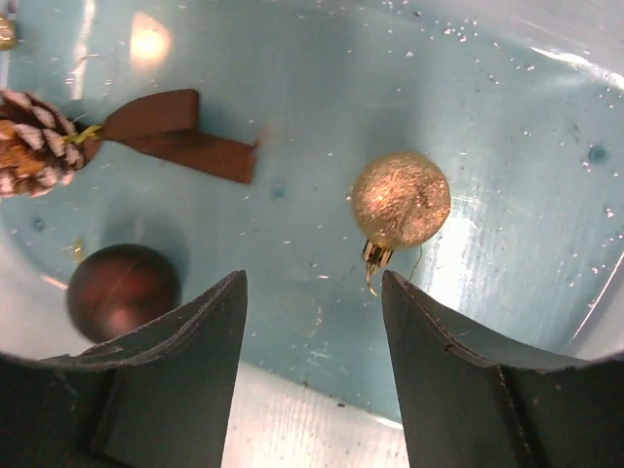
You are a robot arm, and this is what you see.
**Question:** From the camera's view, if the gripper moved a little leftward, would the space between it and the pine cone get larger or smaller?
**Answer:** smaller

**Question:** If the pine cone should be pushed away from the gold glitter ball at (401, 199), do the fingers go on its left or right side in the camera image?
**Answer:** right

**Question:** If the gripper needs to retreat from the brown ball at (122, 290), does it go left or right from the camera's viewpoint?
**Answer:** right

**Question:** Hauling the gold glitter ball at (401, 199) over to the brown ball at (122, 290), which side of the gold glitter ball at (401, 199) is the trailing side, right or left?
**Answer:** right

